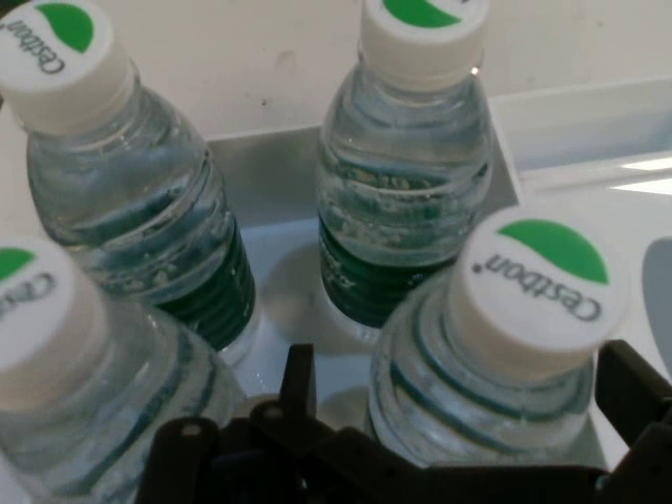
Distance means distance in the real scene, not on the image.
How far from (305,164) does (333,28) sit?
0.523 ft

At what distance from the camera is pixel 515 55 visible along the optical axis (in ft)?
1.330

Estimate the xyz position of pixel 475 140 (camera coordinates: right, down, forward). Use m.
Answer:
(0.041, -0.033, 0.190)

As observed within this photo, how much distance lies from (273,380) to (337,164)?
5.74 inches

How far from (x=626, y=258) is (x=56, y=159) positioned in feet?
0.674

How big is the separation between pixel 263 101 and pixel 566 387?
29.7 centimetres

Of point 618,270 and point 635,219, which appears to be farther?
point 635,219

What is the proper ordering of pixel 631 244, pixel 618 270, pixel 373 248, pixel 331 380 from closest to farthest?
pixel 618 270
pixel 373 248
pixel 631 244
pixel 331 380

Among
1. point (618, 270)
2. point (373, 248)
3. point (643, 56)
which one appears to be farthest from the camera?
point (643, 56)

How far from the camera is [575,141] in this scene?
31.7 cm

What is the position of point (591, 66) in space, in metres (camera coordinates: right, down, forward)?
(0.158, -0.115, 0.398)

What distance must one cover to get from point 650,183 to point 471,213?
0.321 feet

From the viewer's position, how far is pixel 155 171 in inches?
7.19

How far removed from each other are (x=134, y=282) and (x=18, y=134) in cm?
23.7

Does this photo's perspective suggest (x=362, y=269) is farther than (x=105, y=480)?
Yes

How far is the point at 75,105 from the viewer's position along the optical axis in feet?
0.502

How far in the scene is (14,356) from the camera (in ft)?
0.355

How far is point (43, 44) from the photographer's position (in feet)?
0.496

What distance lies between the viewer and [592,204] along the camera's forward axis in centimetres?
26.1

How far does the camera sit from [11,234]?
0.355 m

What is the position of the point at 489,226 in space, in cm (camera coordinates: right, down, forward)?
(3.0, -0.5, 12.6)

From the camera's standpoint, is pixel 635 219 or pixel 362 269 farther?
pixel 635 219

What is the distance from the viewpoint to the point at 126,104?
16.6 cm
